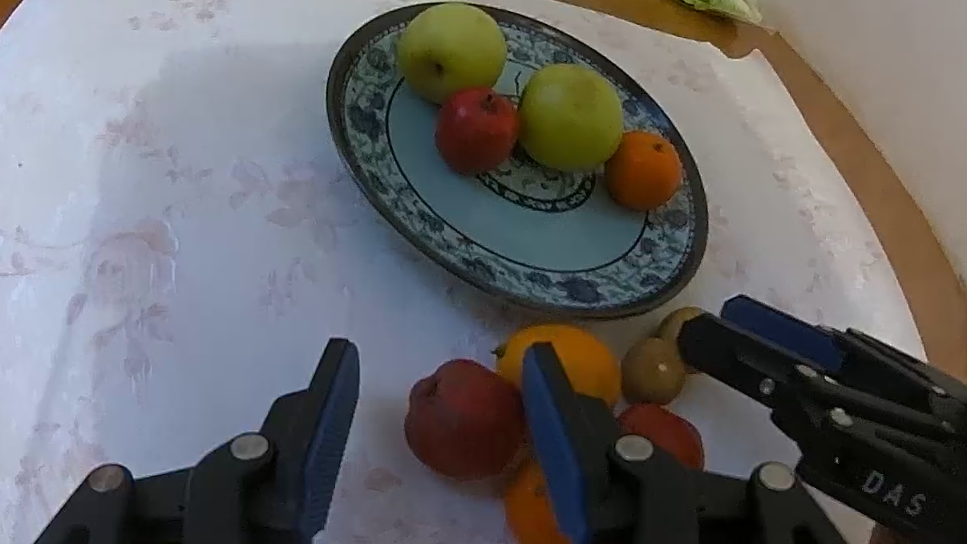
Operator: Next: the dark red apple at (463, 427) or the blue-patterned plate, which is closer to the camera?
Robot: The dark red apple sits closer.
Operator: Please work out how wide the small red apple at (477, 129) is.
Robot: Probably around 3 cm.
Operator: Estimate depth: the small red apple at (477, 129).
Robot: Estimated at 17 cm.
